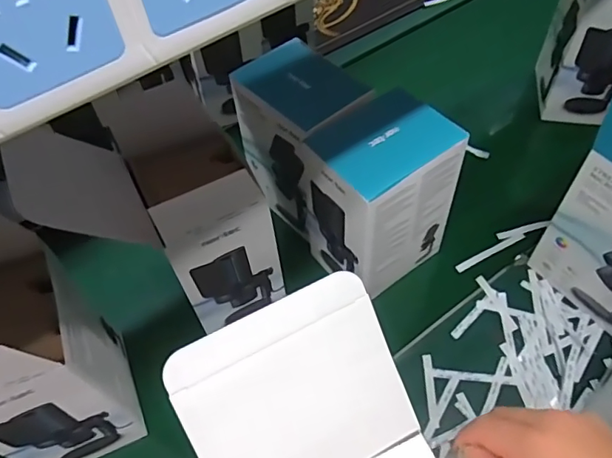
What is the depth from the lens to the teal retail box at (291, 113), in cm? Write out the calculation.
Edge pixels: (338, 66), (270, 207)
True size across the view ≈ 21.4 cm
Size in the image = √((338 - 270)² + (207 - 66)²) = 157 px
Focal length ≈ 510 px
Distance = focal length · true size / size in the image = 510 · 21.4 / 157 = 69.5 cm
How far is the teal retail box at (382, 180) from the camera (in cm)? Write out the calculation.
Edge pixels: (384, 93), (382, 292)
True size across the view ≈ 25.0 cm
Size in the image = √((384 - 382)² + (292 - 93)²) = 199 px
Distance = focal length · true size / size in the image = 510 · 25.0 / 199 = 64.1 cm
